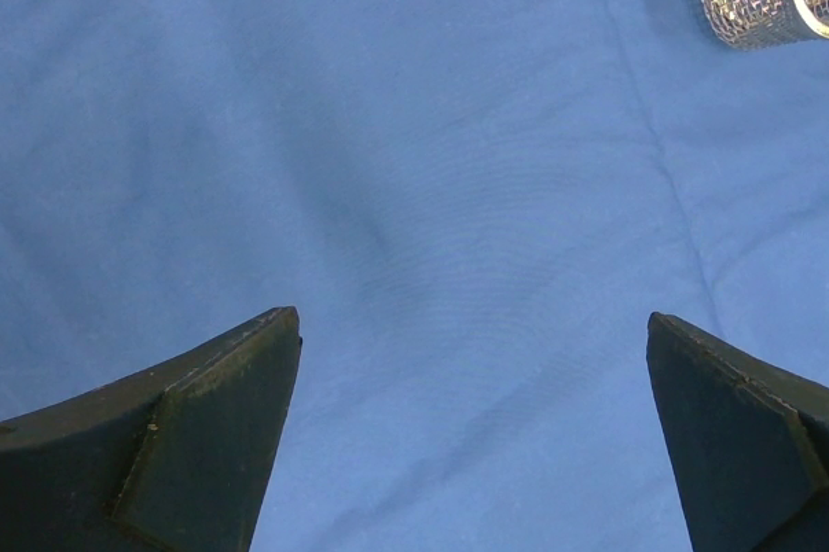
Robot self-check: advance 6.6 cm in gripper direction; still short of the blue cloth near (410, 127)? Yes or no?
yes

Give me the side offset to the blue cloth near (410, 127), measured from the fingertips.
Should be 32 mm left.

